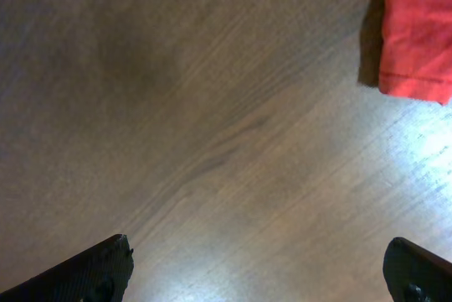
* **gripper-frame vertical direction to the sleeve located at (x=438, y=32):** up
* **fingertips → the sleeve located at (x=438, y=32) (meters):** 0.19
